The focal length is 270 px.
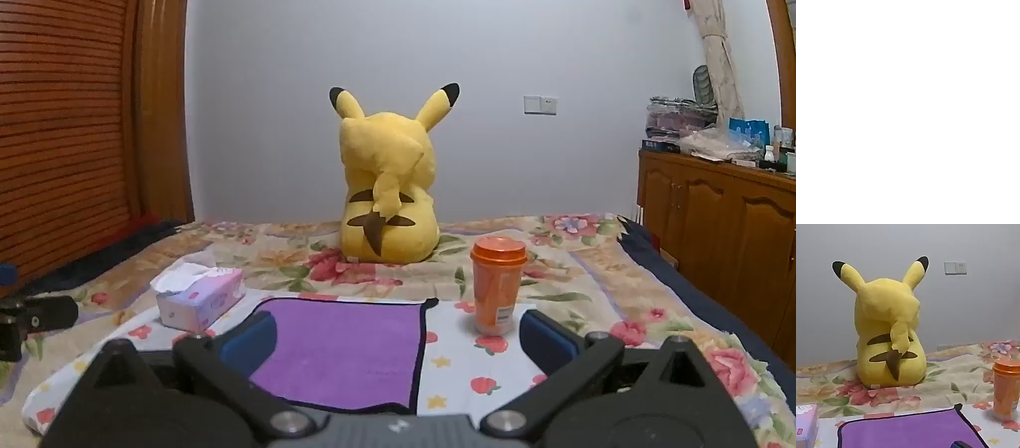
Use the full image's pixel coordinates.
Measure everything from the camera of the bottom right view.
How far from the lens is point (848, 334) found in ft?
5.999

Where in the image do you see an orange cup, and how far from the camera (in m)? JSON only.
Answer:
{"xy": [1008, 389], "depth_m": 0.570}

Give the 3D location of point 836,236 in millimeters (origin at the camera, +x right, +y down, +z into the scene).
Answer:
(-457, -691, 1703)

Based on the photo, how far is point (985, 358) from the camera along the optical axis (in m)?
1.129

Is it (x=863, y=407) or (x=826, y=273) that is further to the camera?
(x=826, y=273)

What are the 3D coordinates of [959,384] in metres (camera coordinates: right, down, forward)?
(0.170, 0.155, 0.864)

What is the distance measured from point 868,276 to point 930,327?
567 millimetres

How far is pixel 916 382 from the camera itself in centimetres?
88.5

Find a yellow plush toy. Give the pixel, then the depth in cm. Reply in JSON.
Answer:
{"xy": [887, 330], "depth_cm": 85.1}

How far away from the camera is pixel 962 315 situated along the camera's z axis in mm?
1993

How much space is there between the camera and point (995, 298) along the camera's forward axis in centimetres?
202.0

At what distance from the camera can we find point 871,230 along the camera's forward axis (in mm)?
1750

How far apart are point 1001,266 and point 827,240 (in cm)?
129.5

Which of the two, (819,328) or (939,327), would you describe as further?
(939,327)

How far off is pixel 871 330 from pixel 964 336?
1.277 metres

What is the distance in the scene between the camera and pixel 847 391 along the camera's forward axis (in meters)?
0.859

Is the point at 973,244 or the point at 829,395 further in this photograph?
the point at 973,244

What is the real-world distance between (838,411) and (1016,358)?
2.625ft

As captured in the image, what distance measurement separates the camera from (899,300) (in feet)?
2.692
